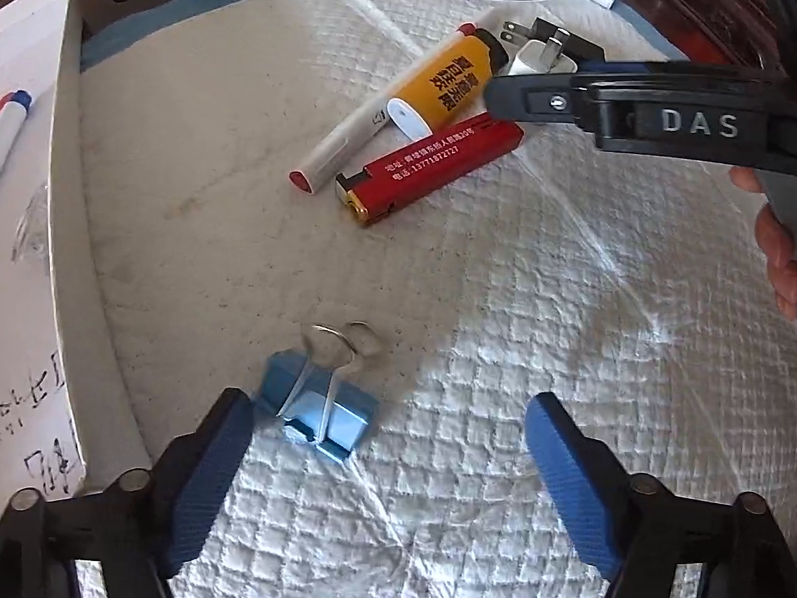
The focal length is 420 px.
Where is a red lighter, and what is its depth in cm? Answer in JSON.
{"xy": [428, 168], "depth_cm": 14.4}
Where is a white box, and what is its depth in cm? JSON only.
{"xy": [65, 229], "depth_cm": 10.1}
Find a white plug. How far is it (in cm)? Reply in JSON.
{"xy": [537, 55], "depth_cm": 15.7}
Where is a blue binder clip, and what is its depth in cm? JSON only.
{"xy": [322, 404], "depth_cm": 11.0}
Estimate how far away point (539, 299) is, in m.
0.14
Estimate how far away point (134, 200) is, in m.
0.14
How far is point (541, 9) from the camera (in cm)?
22.1
